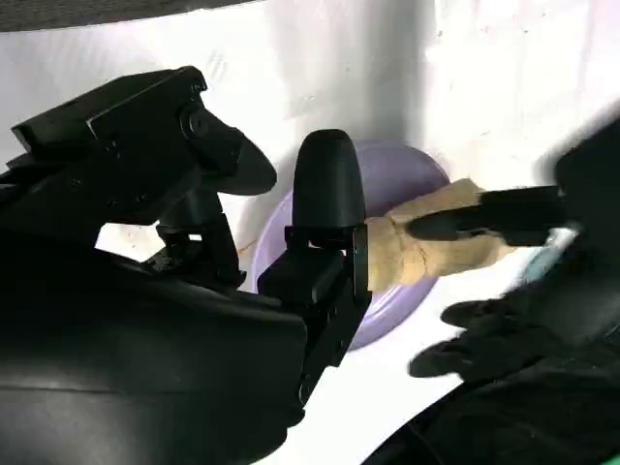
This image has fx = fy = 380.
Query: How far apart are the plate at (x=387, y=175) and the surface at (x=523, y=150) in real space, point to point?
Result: The distance is about 7 in.
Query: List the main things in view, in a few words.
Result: Black robot hands, purple dish, tan crumpled item, white surface
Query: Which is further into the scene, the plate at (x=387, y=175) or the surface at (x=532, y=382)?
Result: The surface at (x=532, y=382) is further.
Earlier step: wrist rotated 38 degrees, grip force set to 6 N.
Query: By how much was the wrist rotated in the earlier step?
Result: 38 degrees
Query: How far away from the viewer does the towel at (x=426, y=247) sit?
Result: 11 in, roughly.
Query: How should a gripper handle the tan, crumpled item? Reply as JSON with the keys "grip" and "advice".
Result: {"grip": "gentle pinch", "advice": "Close softly on a fold, lift slowly, and avoid dragging whatever is under it."}
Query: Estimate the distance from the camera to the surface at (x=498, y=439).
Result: The camera is 29 in from the surface at (x=498, y=439).
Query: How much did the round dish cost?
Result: Can't tell from a photo.
